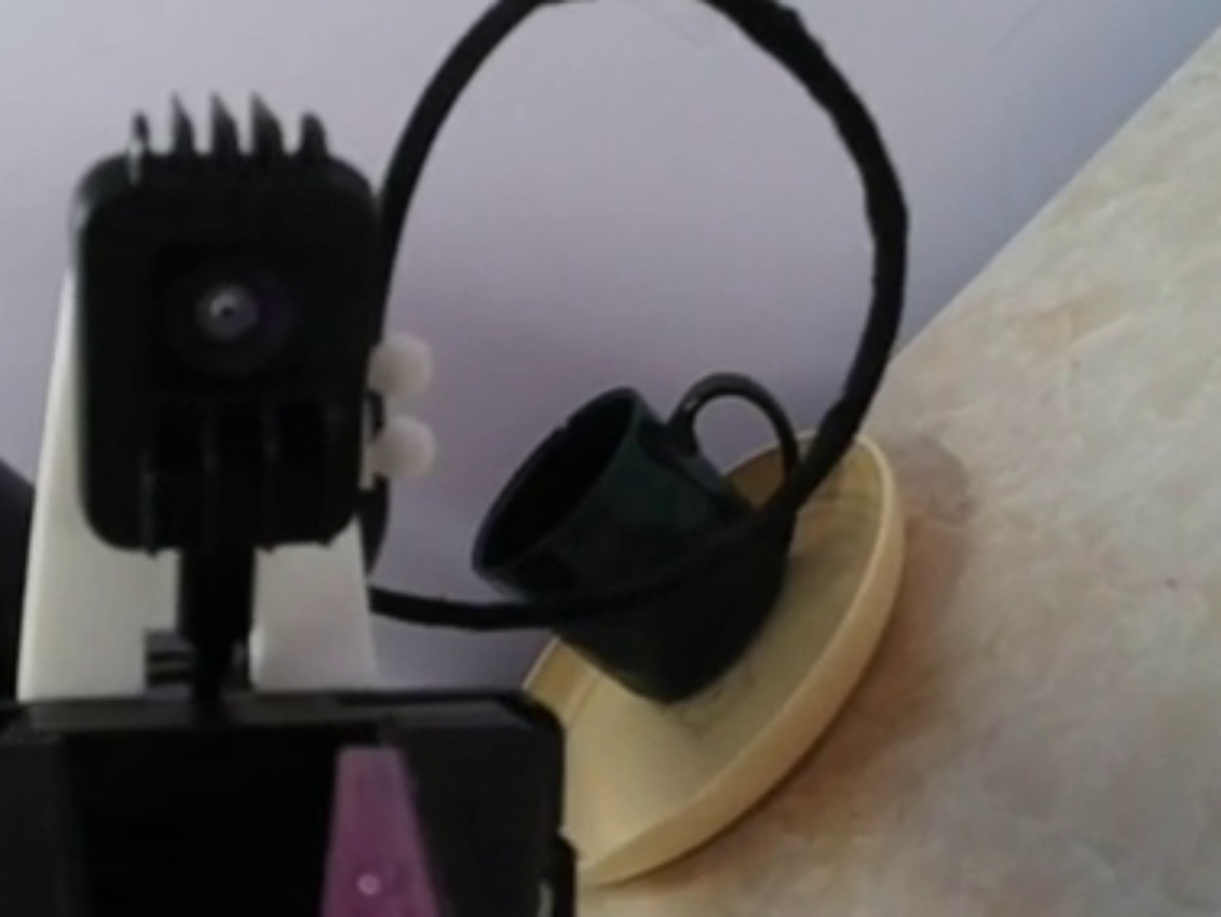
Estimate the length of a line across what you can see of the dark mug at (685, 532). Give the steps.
Physical size ~ 10.9 cm
Opposite edges: (554, 428), (775, 603)
Apparent size = sqrt((775 - 554)**2 + (603 - 428)**2) = 282 px
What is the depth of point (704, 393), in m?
0.586
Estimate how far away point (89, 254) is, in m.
0.187
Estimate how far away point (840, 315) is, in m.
0.701
